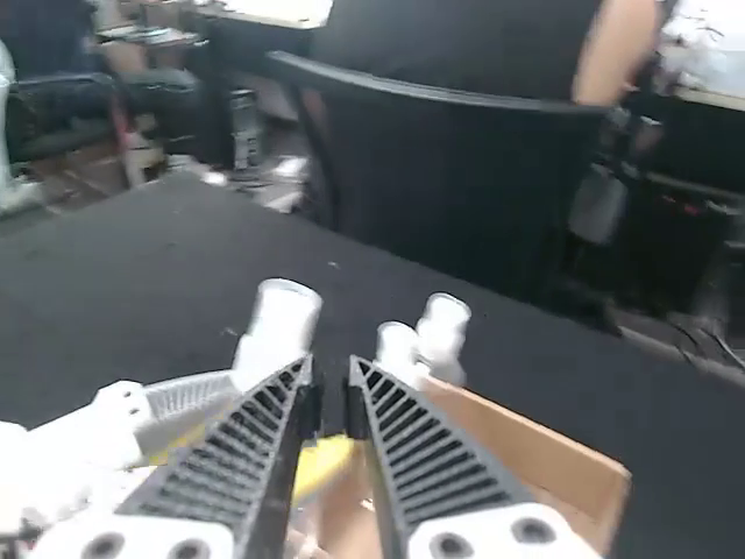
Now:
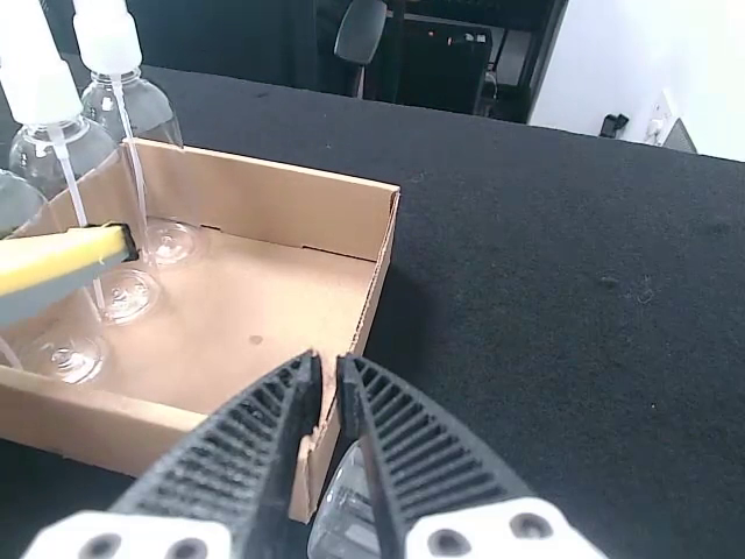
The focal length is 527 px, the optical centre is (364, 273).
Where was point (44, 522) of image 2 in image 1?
out of view
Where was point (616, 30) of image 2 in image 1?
out of view
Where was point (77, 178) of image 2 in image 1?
hidden
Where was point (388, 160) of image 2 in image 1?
[613, 398]
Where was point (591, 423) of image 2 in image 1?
out of view
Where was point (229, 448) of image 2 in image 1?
on the gripper
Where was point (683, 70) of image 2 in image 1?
out of view
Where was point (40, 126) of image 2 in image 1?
hidden
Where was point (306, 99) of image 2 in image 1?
[545, 313]
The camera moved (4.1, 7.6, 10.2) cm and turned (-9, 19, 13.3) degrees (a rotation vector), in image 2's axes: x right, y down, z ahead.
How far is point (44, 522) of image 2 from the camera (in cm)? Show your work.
Same point in image 1: out of view, so can't triangulate
Depth by eye ~ 19.1 cm
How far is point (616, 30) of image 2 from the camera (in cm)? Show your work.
Same point in image 1: out of view, so can't triangulate
Depth by eye ~ 119.9 cm
